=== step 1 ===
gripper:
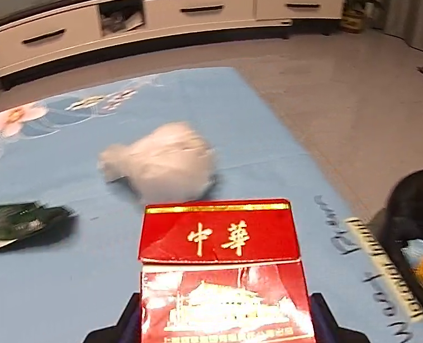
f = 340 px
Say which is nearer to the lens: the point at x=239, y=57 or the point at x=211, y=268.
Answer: the point at x=211, y=268
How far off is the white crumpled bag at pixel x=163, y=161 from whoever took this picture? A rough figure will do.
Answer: 27 cm
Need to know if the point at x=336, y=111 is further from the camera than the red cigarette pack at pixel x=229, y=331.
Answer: yes
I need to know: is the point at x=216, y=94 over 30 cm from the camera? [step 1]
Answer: yes
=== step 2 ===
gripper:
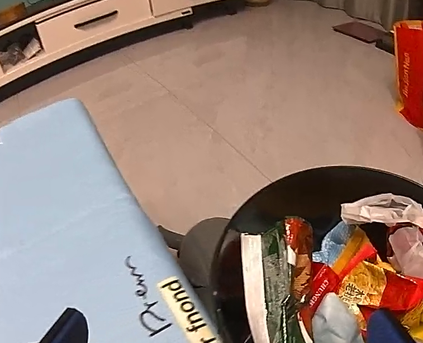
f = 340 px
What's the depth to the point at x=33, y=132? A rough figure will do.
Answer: 40 cm
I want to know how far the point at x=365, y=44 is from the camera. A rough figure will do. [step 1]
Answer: 199 cm
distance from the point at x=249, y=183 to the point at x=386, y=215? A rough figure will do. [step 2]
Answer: 65 cm
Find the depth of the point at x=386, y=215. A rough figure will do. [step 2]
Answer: 26 cm
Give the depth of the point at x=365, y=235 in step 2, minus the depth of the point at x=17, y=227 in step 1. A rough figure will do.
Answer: 4 cm
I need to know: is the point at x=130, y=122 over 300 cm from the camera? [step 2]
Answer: no
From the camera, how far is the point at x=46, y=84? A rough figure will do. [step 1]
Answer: 161 cm
